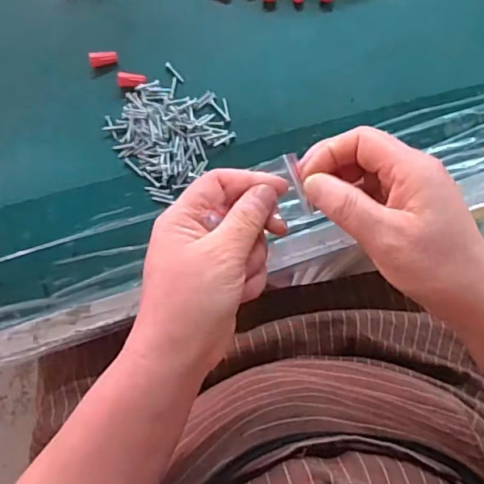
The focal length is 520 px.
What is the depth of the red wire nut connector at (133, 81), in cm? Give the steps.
Edges: (116, 77), (146, 81)
Actual size: about 2.5 cm
Size in pixels = sqrt((146 - 116)^2 + (81 - 77)^2) = 30 px
Depth = focal length * actual size / size in pixels = 520 * 2.5 / 30 = 43.3 cm
